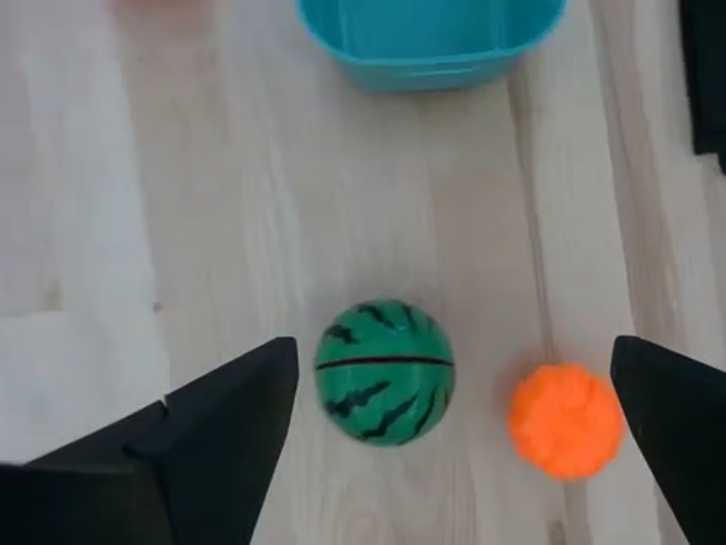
Distance from the watermelon ball at <386, 373> to the orange ball at <566, 420>?
(A) 0.045 metres (B) 0.013 metres (C) 0.083 metres (D) 0.024 metres
C
Say the depth of the orange ball at <566, 420>.
(A) 0.210 metres (B) 0.428 metres
A
Measure the width of the orange ball at <566, 420> from the image.
(A) 0.153 metres (B) 0.088 metres (C) 0.266 metres (D) 0.051 metres
D
